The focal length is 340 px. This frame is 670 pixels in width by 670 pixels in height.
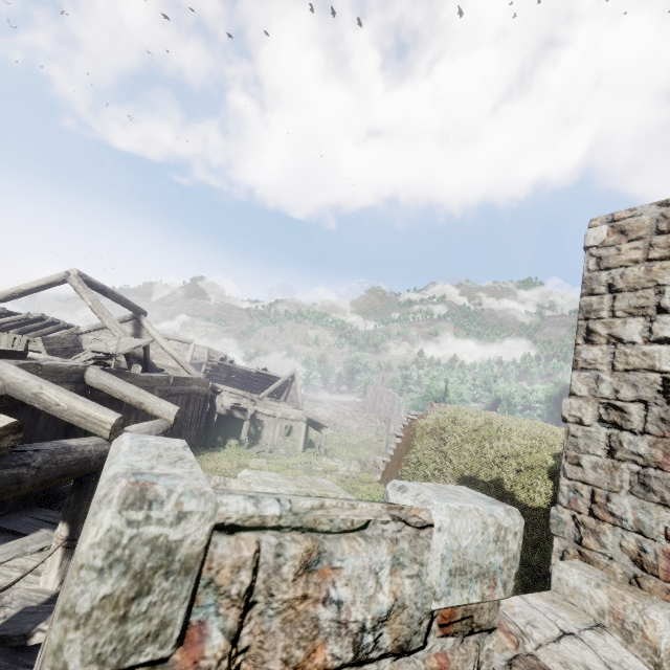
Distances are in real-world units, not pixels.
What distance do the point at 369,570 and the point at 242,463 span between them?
14700mm

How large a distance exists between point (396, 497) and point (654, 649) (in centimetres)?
347

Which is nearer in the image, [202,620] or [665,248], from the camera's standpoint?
[202,620]

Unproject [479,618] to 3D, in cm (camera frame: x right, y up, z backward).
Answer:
(49, -96, -113)

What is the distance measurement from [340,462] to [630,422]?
41.9 feet

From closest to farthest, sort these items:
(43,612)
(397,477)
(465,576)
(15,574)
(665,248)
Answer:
(465,576) < (665,248) < (43,612) < (15,574) < (397,477)

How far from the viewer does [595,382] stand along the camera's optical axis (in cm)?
405

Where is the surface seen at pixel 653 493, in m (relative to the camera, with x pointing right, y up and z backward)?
(3.21, -1.60, -3.37)

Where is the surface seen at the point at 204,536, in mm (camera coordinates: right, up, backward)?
(-255, -394, -654)

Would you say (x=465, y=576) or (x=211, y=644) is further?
(x=465, y=576)

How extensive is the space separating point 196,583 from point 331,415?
2399 inches

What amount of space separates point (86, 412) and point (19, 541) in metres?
2.67

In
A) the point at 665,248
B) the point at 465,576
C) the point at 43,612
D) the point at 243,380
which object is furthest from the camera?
the point at 243,380

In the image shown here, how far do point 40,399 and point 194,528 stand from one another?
270 inches

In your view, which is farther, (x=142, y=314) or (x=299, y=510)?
(x=142, y=314)

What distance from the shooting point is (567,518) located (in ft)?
12.8

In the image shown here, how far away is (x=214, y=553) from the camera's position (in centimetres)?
69

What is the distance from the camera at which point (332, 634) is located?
2.73ft

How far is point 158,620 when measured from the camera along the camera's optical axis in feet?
1.99

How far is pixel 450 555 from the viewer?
3.38 ft

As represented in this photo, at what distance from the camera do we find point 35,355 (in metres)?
7.96

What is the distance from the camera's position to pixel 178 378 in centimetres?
1344

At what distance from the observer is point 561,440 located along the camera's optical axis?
33.3ft
